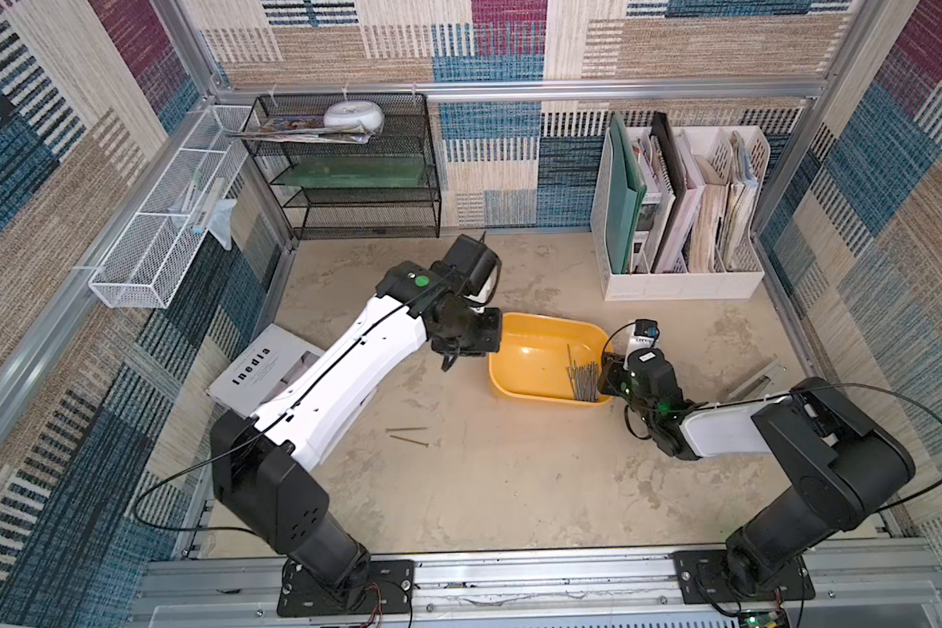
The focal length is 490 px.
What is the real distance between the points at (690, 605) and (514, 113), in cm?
92.1
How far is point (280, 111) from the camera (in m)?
0.960
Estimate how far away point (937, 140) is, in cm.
73.9
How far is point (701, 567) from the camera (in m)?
0.753
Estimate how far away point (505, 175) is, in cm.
114.4
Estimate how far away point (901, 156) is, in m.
0.809
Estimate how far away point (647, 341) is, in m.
0.835
